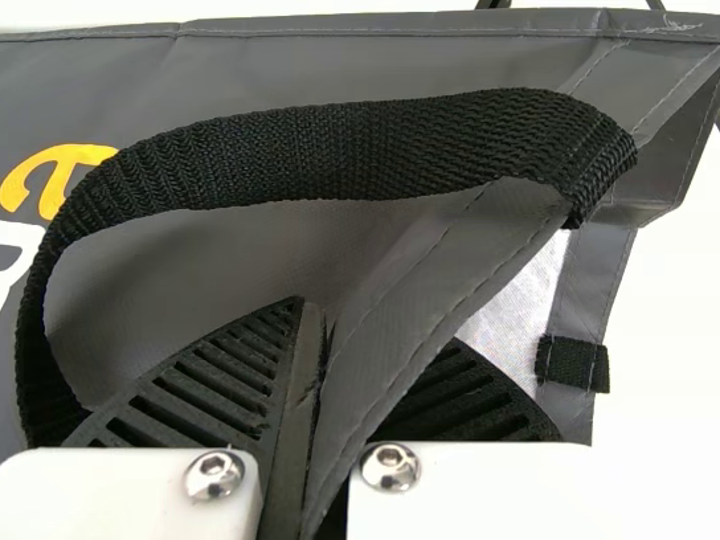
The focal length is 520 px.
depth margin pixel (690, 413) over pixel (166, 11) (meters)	0.06
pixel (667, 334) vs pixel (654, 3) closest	pixel (667, 334)
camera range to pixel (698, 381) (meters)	0.41
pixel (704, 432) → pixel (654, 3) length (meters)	0.41
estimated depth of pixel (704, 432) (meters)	0.40
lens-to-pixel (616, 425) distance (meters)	0.39
